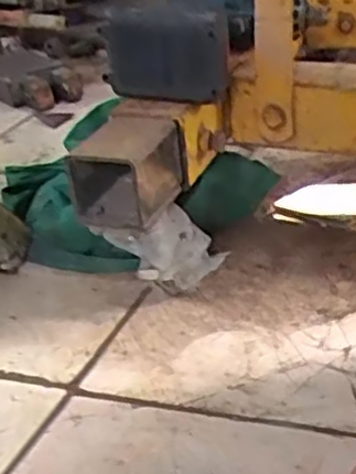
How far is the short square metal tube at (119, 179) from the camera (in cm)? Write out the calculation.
Edge pixels: (67, 173), (185, 173)
True span ≈ 10.3 cm
Span in the image = 185 - 67 = 118 px
Focal length ≈ 730 px
Distance from the camera = focal length × true span / span in the image = 730 × 10.3 / 118 = 63.7 cm
